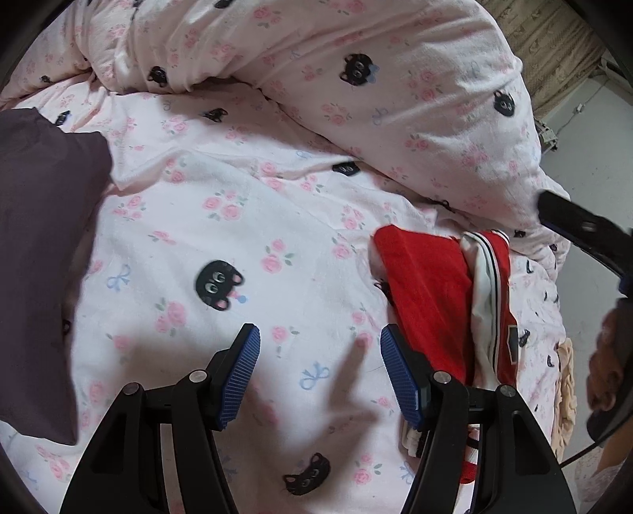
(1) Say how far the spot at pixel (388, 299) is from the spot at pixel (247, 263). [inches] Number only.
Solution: 4.2
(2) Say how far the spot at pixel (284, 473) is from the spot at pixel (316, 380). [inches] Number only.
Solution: 2.3
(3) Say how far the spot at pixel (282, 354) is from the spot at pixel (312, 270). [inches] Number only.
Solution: 2.2
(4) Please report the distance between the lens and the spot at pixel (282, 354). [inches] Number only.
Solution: 5.1
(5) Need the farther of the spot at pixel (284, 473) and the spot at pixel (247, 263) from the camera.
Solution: spot at pixel (247, 263)
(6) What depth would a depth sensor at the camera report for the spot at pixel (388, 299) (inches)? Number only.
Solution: 7.1
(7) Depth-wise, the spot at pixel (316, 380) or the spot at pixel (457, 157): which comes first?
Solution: spot at pixel (316, 380)
